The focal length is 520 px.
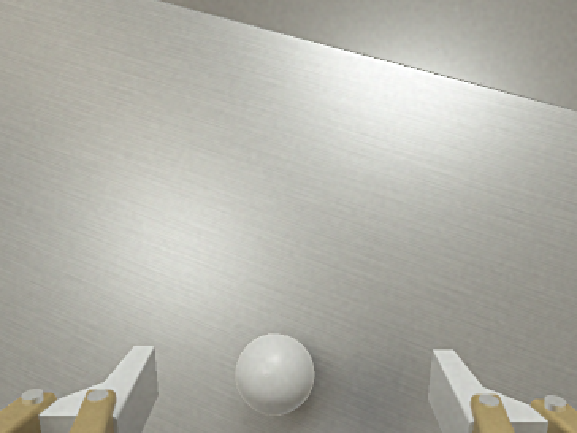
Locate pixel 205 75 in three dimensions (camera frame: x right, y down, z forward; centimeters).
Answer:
(-5.2, -8.8, 33.1)

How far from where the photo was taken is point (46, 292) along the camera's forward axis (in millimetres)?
313

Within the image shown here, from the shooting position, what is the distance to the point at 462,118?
11.66 inches

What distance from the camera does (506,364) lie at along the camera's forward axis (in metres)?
0.26

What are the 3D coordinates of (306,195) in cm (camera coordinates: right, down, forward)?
(1.1, -1.1, 30.0)

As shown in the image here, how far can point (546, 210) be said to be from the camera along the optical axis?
27.6 centimetres

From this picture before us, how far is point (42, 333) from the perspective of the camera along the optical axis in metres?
0.31

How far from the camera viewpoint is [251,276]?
0.965 feet

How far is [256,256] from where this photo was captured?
297 millimetres

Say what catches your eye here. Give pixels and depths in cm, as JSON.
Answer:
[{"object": "ball", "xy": [275, 375], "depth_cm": 24.0}]

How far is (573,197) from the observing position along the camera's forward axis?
27.5cm
